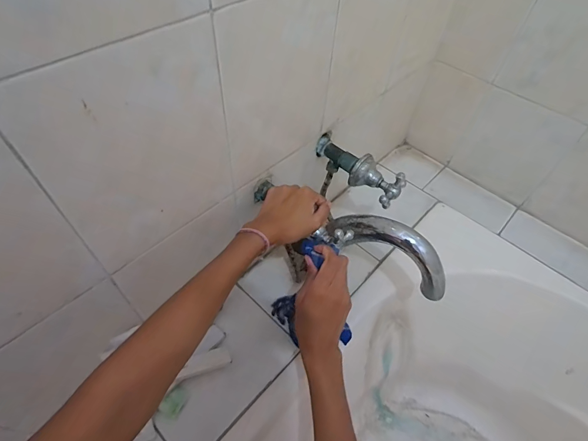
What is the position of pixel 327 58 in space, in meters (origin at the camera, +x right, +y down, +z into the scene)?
(0.050, -0.238, 0.508)

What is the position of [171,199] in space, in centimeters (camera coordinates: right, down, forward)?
(-15.2, -2.6, 43.0)

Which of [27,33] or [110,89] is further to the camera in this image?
[110,89]

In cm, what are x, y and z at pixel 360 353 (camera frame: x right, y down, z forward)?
(13.7, 27.6, 71.5)

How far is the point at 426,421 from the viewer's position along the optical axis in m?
0.901

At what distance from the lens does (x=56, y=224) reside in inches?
13.12

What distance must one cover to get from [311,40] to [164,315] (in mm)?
388

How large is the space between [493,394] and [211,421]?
80.7 cm

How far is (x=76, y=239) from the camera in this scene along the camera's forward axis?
1.177 feet

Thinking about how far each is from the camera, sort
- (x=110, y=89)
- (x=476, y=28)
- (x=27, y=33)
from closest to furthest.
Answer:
(x=27, y=33) < (x=110, y=89) < (x=476, y=28)

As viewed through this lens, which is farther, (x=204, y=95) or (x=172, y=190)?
(x=172, y=190)

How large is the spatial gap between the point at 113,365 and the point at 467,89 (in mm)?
846

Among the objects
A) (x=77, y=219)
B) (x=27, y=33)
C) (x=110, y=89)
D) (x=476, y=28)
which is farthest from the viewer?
(x=476, y=28)

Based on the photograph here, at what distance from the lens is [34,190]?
299 mm

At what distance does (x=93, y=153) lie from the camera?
12.58 inches

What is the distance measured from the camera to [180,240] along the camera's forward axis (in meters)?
0.486

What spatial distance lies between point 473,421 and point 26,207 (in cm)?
113.3

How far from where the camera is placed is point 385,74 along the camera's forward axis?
2.183 feet

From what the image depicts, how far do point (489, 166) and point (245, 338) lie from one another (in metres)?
0.704

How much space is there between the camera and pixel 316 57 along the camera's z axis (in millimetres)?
489

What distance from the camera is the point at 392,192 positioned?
582 mm

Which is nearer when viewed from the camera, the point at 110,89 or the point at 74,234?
the point at 110,89

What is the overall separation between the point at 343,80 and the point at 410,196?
1.299ft
